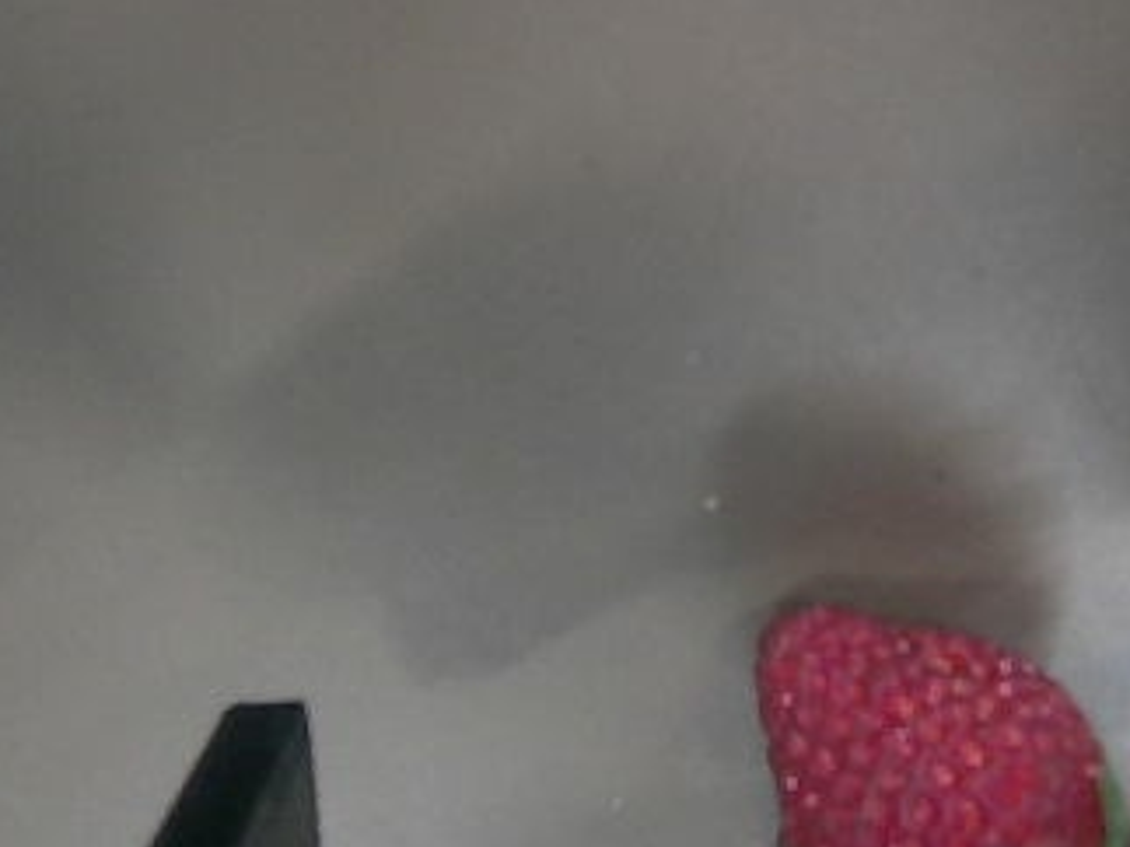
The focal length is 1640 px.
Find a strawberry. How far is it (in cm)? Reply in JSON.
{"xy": [946, 803], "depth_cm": 14.1}
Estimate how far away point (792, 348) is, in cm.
13.7
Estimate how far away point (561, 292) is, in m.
0.134
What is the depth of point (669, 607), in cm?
16.0
